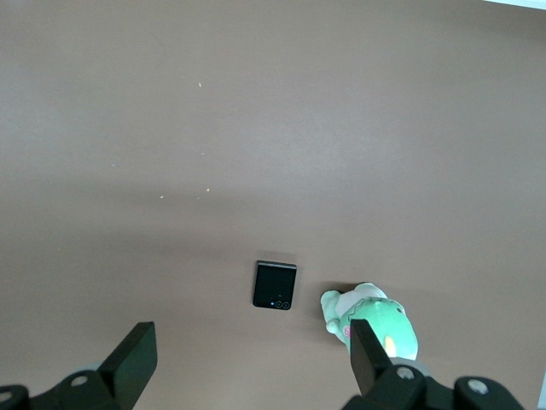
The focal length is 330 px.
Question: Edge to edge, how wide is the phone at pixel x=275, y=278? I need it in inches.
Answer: 3 in.

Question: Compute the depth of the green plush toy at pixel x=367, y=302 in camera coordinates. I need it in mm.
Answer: 474 mm.

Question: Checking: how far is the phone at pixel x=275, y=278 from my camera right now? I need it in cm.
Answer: 60 cm.

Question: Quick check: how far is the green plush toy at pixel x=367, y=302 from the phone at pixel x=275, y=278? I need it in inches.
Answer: 7 in.

